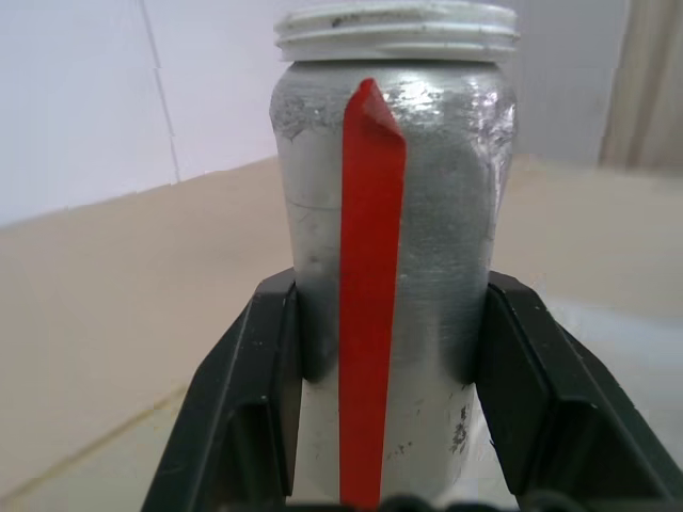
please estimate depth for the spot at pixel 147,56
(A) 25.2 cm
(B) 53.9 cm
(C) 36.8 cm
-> B
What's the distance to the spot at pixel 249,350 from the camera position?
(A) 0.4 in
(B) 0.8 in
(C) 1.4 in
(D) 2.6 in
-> D
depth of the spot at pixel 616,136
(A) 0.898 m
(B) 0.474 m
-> A
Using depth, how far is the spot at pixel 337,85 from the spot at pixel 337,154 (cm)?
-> 1.0 cm.
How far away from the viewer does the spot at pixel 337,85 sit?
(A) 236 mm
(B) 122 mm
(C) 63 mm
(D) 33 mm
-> C
